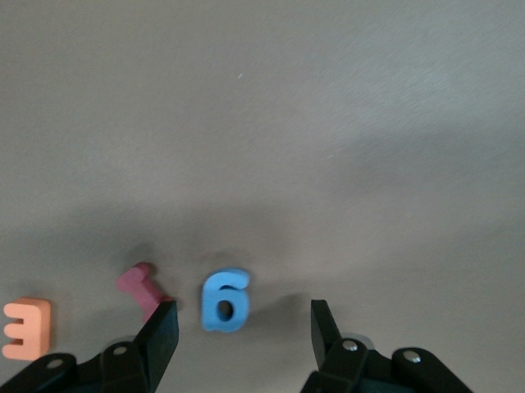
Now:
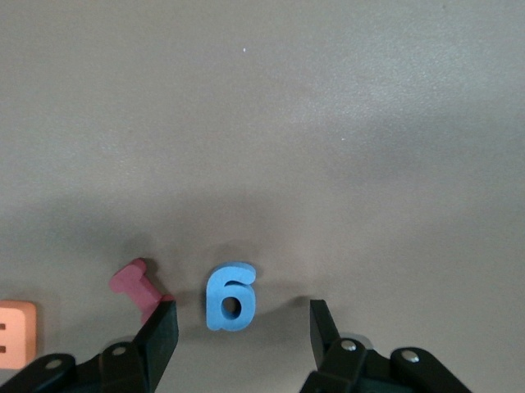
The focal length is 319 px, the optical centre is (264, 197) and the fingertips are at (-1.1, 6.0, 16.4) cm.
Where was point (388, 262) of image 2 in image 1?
[381, 268]
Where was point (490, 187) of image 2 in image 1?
[471, 202]
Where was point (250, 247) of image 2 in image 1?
[244, 254]
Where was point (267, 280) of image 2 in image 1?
[261, 284]
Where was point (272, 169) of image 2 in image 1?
[265, 183]
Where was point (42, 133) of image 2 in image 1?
[60, 149]
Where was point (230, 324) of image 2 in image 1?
[225, 326]
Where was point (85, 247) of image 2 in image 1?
[95, 251]
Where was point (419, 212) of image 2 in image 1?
[404, 224]
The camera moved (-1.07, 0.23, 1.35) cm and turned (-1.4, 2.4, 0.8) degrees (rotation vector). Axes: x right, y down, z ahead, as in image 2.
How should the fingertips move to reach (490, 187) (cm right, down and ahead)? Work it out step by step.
In image 1: (471, 202)
Lens distortion: small
Without the rotation = (471, 202) rotated by (1.4, -2.4, -0.8) degrees = (453, 191)
Disparity in x = 453 - 490 = -37 px
Pixels from centre = 453 - 264 = 189 px
Depth = (focal length × move right - pixels from centre × move ahead) / disparity = (319 × (-1.07) - 189 × 1.35) / (-37) = (-341.33 - 255.15) / (-37) = -596.48 / (-37) = 16.1 cm
Right of the camera ≈ 11.6 cm
Down from the camera ≈ -0.5 cm
Offset = (right, down, depth) - fingertips = (11.6, -0.5, 16.1) - (-1.1, 6.0, 16.4) = (12.7, -6.5, -0.3) cm
Between the fingers? no
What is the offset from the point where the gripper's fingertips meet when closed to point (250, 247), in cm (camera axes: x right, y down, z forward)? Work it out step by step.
In image 1: (244, 254)
Lens distortion: small
Without the rotation = (244, 254) rotated by (1.4, -2.4, -0.8) degrees = (231, 247)
Disparity in x = 231 - 250 = -19 px
Pixels from centre = 231 - 264 = -33 px
Depth = (focal length × move right - pixels from centre × move ahead) / disparity = (319 × (-1.07) - (-33) × 1.35) / (-19) = (-341.33 - (-44.55)) / (-19) = -296.78 / (-19) = 15.6 cm
Right of the camera = (x - centre x) × depth / focal length = (250 - 264) × 15.6 / 319 = -0.7 cm
Down from the camera = (y - centre y) × depth / focal length = (247 - 197) × 15.6 / 319 = 2.4 cm
Offset = (right, down, depth) - fingertips = (-0.7, 2.4, 15.6) - (-1.1, 6.0, 16.4) = (0.4, -3.6, -0.8) cm
Between the fingers? no
